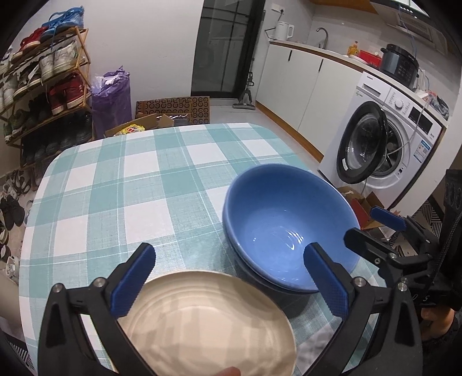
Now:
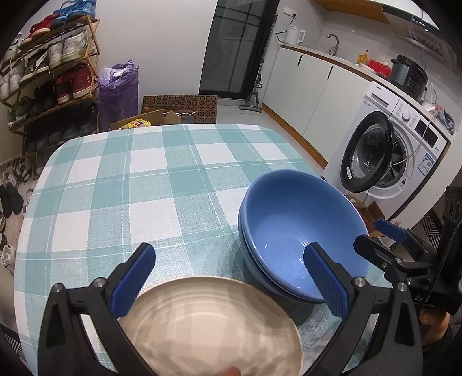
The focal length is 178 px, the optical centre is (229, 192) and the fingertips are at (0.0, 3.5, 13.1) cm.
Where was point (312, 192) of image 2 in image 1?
[300, 186]
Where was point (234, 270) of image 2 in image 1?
[226, 265]
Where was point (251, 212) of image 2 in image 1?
[234, 208]
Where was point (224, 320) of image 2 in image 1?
[216, 313]
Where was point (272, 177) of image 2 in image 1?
[256, 172]
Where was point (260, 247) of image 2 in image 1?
[247, 243]
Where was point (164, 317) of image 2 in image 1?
[158, 312]
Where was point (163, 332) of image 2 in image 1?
[158, 327]
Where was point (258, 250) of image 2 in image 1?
[242, 247]
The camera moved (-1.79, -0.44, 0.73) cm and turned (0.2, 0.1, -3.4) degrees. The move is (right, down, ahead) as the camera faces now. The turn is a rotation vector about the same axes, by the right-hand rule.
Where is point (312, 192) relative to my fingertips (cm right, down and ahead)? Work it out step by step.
In image 1: (300, 186)
Lens distortion: too large to triangulate
Estimated depth: about 24.0 cm
Right of the camera: about 12.1 cm
Down from the camera: about 0.1 cm
Offset = (right, down, depth) - fingertips = (12.1, 0.1, 24.0) - (0.0, 3.5, 13.1) = (12.1, -3.4, 10.9) cm
Between the fingers? no
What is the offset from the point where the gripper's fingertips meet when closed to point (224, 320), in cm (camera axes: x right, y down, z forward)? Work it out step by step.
In image 1: (216, 313)
Lens distortion: too large to triangulate
Estimated depth: about 16.6 cm
Right of the camera: about -0.7 cm
Down from the camera: about 14.7 cm
Offset = (right, down, depth) - fingertips = (-0.7, 14.7, 16.6) - (0.0, 3.5, 13.1) = (-0.7, 11.2, 3.5) cm
Between the fingers? no
